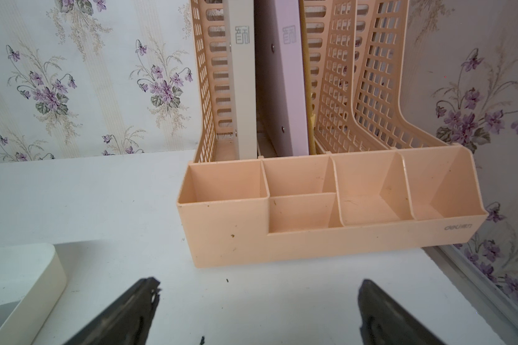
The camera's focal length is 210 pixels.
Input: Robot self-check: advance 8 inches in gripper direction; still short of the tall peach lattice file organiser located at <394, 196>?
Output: no
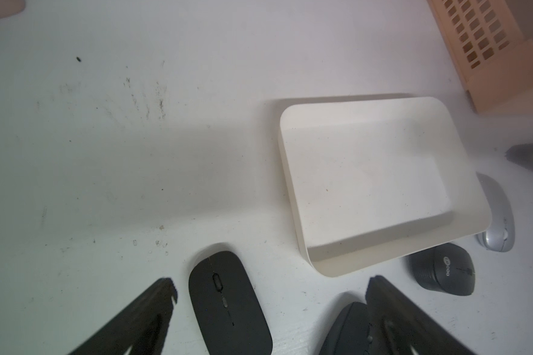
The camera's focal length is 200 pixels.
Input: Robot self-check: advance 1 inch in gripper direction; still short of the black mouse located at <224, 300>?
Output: yes
